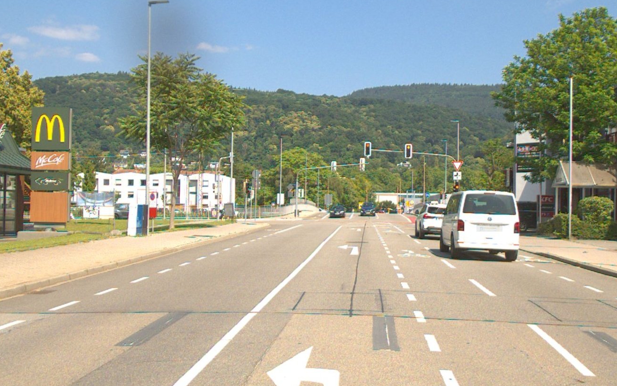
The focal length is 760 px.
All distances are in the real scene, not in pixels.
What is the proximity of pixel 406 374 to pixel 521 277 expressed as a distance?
412 inches

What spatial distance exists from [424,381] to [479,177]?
58.5m

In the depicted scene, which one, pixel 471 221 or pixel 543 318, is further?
pixel 471 221

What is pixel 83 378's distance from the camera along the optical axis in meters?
6.68

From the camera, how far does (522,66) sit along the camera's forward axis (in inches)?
1562

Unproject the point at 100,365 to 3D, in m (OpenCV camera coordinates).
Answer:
(-2.01, 1.58, 7.35)

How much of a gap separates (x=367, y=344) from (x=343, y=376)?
5.25ft

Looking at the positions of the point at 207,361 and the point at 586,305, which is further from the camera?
the point at 586,305

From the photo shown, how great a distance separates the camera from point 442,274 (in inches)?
653

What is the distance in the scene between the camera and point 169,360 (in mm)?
7434

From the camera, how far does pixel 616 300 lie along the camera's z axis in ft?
42.5

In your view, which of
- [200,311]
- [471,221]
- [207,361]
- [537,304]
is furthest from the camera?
[471,221]

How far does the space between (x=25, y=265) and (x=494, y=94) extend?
28940mm

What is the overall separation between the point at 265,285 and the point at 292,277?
1487mm

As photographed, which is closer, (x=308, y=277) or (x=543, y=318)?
(x=543, y=318)

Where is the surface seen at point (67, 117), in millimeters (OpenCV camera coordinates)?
(-9122, -2718, 28960)

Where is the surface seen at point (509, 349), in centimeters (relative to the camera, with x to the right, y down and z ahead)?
(218, 162, 831)

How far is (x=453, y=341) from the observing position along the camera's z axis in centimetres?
867

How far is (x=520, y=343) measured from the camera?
8670 mm

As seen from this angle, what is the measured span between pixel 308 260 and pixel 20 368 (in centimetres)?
1356

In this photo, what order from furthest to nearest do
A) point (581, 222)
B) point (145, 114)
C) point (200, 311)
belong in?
point (145, 114)
point (581, 222)
point (200, 311)

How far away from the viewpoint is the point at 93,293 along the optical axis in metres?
13.2

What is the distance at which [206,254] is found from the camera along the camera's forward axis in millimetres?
22685
